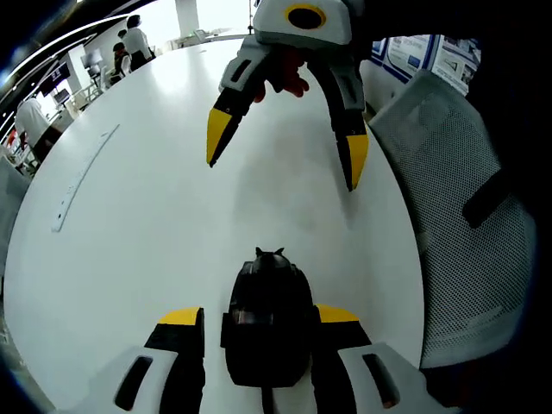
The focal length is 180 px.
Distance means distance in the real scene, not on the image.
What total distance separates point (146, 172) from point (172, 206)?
0.303 feet

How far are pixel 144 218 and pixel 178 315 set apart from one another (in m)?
0.152

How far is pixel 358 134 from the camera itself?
0.128 m

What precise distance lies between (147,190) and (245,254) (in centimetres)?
16.6

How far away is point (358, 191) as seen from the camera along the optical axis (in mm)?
216

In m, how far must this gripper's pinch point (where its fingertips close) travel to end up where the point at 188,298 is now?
0.090

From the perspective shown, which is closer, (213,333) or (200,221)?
(213,333)

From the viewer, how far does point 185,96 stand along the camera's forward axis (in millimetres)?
348

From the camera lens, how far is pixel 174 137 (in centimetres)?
26.4

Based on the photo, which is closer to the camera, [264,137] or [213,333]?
[213,333]

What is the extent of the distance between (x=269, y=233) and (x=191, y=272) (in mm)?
90

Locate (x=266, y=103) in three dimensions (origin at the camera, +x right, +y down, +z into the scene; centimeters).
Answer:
(-0.1, -23.2, 31.5)

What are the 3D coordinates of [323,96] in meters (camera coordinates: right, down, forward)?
(0.133, -0.290, 0.347)

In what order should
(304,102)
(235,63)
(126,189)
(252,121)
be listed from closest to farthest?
(235,63), (126,189), (252,121), (304,102)

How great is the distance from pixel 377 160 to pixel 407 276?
183mm

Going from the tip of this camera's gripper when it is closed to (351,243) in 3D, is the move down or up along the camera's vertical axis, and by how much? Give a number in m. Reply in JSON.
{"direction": "up", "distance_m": 0.031}

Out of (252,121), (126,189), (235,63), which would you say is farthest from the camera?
(252,121)

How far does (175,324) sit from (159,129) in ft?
1.121

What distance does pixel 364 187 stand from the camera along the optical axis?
0.219 metres

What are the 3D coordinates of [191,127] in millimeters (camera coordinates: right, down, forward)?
(-132, -162, 275)

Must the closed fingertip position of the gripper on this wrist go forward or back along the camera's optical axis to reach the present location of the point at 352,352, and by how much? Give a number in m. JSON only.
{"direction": "back", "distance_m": 0.065}

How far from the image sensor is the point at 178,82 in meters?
0.414

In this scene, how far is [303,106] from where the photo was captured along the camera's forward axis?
0.313m

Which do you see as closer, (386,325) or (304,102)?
(386,325)

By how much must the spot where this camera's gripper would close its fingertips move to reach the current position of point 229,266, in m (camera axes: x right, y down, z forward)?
(-0.039, -0.012, 0.055)

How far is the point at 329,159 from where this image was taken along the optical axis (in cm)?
24.0

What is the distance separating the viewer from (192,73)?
452 mm
